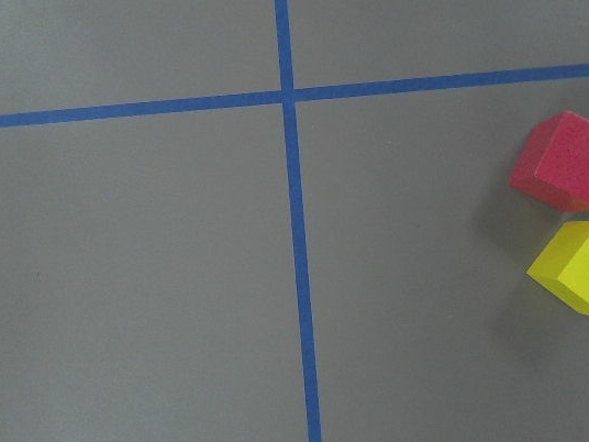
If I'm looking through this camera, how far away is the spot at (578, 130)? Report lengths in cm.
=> 33.6 centimeters.
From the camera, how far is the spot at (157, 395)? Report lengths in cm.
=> 39.2 centimeters.
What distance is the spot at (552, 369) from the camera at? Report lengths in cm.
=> 38.3 centimeters.
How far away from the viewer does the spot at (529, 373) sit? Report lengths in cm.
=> 38.3 centimeters.
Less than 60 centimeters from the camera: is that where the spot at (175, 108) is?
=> Yep.
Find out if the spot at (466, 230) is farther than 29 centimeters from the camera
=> Yep.
